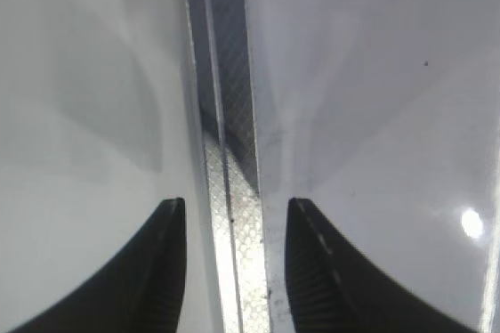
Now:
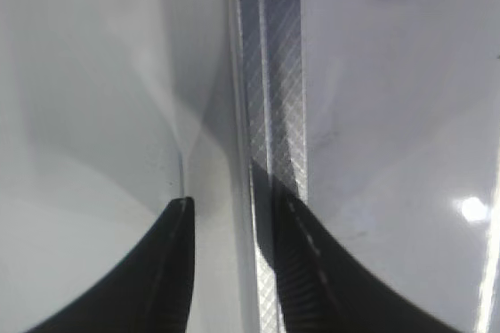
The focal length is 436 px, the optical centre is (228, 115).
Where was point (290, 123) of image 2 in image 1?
[241, 123]
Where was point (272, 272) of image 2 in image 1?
[233, 258]
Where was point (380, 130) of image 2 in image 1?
[323, 128]
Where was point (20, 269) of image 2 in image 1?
[5, 254]
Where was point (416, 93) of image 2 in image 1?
[352, 95]
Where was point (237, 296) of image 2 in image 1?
[203, 282]
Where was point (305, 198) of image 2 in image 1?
[259, 189]
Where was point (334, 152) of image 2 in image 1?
[282, 148]
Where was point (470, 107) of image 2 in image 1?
[401, 107]
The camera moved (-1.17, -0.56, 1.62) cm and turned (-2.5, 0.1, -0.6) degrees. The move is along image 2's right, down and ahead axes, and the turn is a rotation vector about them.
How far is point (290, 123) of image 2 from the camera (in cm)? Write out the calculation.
Same point in image 1: (241, 123)
Lens distortion: small
Corrected for the turn = (241, 123) rotated by (2.5, -0.1, 0.6) degrees = (240, 104)
Parallax in x = 240 - 290 = -50 px
Pixels from centre = 240 - 228 = 12 px
Depth = (focal length × move right - pixels from centre × move ahead) / parallax = (436 × (-1.17) - 12 × 1.62) / (-50) = (-510.12 - 19.44) / (-50) = -529.56 / (-50) = 10.6 cm
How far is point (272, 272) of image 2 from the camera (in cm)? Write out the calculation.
Same point in image 1: (233, 258)
Lens distortion: small
Corrected for the turn = (233, 258) rotated by (2.5, -0.1, 0.6) degrees = (231, 237)
Parallax in x = 231 - 272 = -41 px
Pixels from centre = 231 - 228 = 3 px
Depth = (focal length × move right - pixels from centre × move ahead) / parallax = (436 × (-1.17) - 3 × 1.62) / (-41) = (-510.12 - 4.86) / (-41) = -514.98 / (-41) = 12.6 cm
